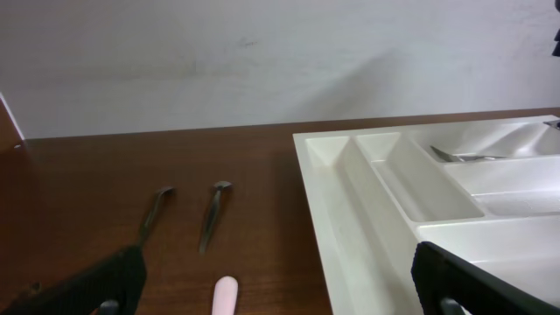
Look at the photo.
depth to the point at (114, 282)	7.8 centimetres
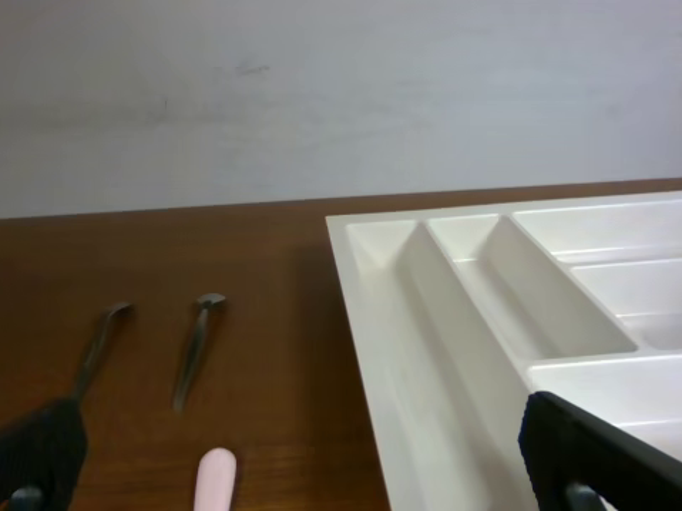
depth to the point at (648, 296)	40.5 centimetres
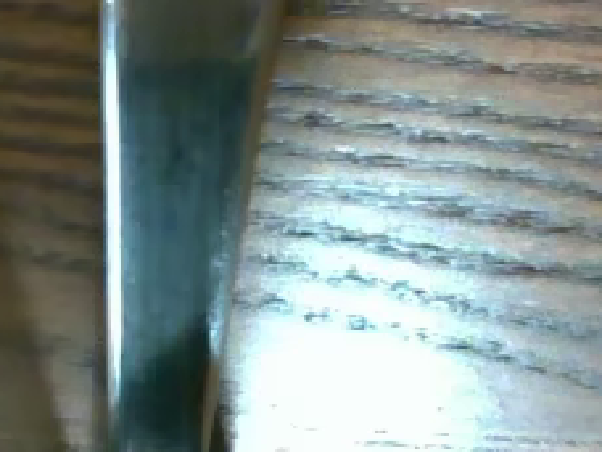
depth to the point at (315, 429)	9.4 centimetres
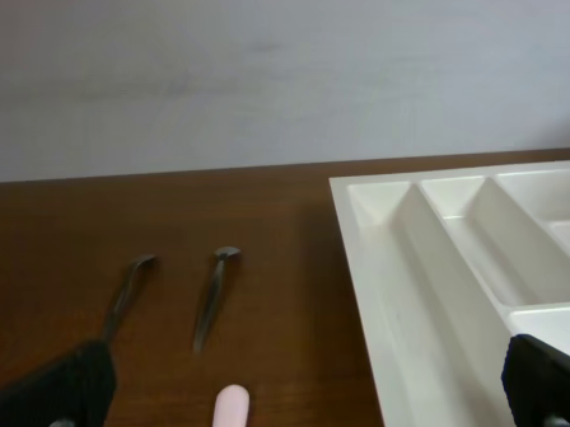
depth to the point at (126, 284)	41.2 centimetres
